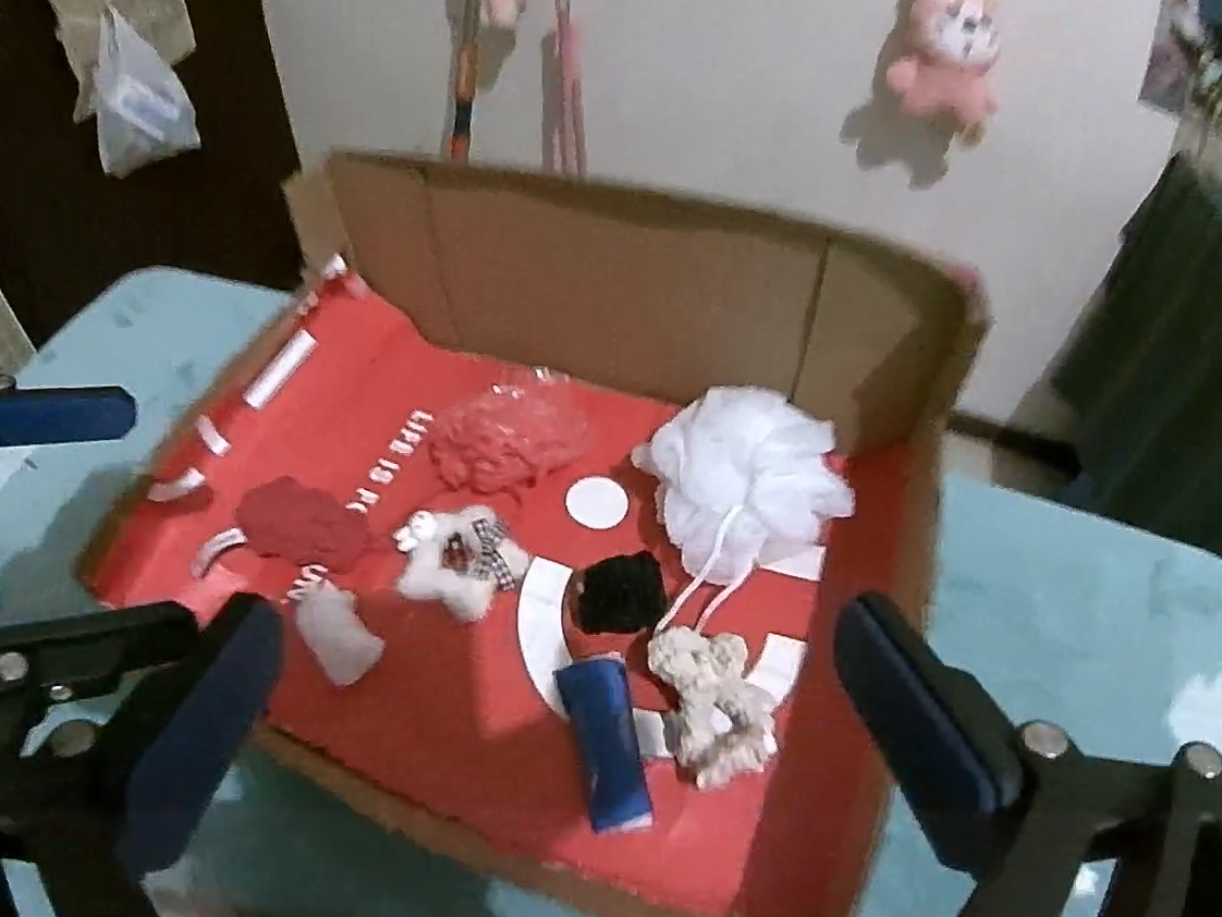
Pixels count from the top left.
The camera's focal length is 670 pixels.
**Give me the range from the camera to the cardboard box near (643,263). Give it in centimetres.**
Around 32.3 centimetres

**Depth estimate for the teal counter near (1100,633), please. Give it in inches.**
Around 10.2 inches

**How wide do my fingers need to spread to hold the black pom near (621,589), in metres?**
Around 0.039 metres

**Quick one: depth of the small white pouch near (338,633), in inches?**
Around 10.8 inches

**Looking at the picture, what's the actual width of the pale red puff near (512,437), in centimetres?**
Around 5.3 centimetres

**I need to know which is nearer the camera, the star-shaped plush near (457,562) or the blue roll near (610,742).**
The blue roll

